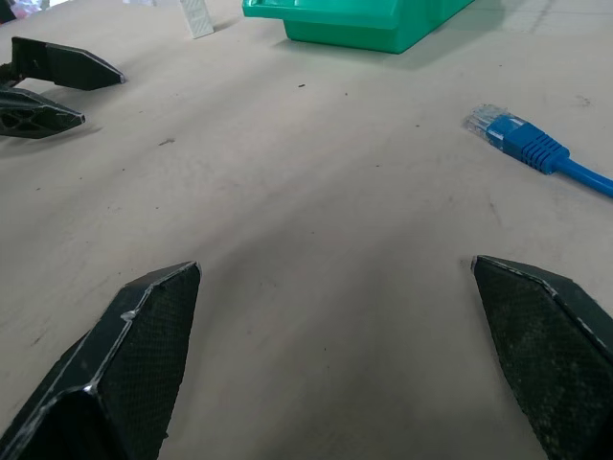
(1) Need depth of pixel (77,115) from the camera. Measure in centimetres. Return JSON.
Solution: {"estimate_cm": 21.7}
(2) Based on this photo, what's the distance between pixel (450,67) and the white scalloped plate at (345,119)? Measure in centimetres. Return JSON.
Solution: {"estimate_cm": null}
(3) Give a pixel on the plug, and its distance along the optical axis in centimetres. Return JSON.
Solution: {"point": [500, 130], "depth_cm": 13.4}
